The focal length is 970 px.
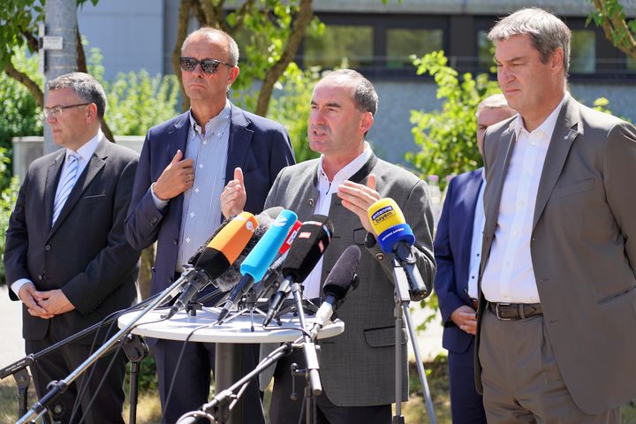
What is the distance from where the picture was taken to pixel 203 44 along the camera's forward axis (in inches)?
204

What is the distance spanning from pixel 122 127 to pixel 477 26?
9.51 m

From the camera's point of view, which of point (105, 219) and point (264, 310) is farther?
point (105, 219)

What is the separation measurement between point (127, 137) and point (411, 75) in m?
9.43

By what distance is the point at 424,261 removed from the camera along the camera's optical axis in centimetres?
423

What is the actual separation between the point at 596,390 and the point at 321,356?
123cm

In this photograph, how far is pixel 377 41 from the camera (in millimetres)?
21891

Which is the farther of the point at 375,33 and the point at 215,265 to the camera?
the point at 375,33

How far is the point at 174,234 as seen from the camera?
5.02m

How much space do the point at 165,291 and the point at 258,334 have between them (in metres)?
0.38

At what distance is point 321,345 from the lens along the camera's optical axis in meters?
4.39

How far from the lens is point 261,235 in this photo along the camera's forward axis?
393cm

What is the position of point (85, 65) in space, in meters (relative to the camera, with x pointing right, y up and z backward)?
(-1.90, 1.19, -7.91)

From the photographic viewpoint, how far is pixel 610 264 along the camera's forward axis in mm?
3787

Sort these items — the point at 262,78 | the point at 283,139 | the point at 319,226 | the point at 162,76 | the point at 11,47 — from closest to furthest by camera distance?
the point at 319,226
the point at 283,139
the point at 11,47
the point at 262,78
the point at 162,76

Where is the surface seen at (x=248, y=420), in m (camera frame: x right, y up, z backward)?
(-0.33, -0.99, -4.63)

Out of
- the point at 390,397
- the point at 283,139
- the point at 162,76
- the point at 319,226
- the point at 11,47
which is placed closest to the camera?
the point at 319,226

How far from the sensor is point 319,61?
21.5 meters

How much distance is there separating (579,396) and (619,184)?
0.84m

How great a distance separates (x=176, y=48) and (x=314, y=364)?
5574 mm

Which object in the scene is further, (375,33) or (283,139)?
(375,33)

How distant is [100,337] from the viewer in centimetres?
570

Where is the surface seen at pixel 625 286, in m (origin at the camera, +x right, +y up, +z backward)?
(1.22, -0.30, -3.83)
